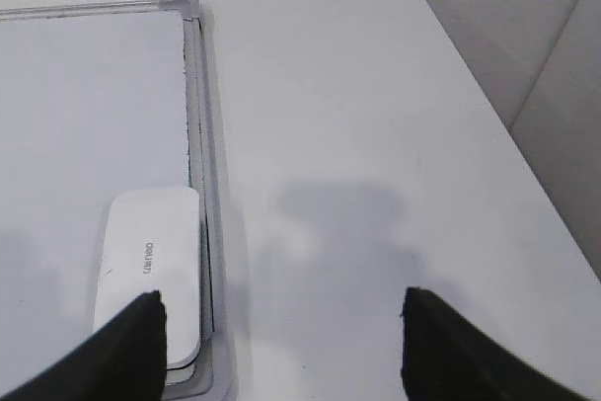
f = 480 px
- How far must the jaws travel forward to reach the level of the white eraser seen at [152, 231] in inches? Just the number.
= 7.5
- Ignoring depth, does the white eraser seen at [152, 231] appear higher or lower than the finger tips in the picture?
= higher
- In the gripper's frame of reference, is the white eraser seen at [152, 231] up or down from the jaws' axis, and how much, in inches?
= down by 2.6
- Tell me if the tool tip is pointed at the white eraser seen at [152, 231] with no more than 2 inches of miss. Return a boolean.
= false
